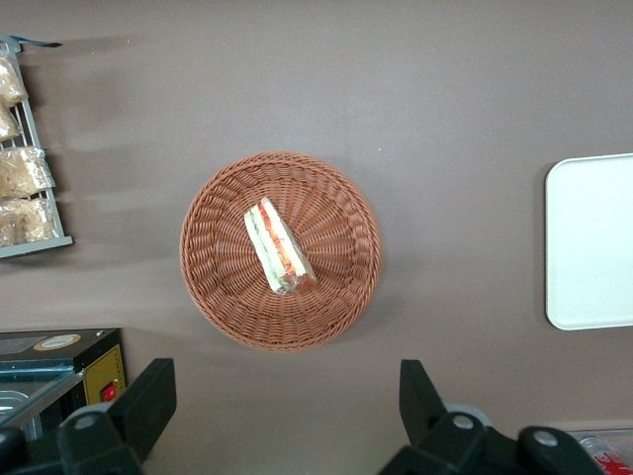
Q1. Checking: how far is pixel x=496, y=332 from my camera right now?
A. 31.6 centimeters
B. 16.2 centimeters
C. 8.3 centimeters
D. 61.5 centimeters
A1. D

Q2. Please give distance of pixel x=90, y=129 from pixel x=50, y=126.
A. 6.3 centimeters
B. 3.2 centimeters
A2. A

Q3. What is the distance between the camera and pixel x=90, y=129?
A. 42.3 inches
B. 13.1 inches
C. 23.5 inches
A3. C

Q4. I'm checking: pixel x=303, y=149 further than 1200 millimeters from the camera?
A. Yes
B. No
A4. B

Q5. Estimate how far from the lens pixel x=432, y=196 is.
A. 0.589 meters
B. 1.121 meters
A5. A

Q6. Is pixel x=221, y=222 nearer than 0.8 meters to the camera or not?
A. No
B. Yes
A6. B

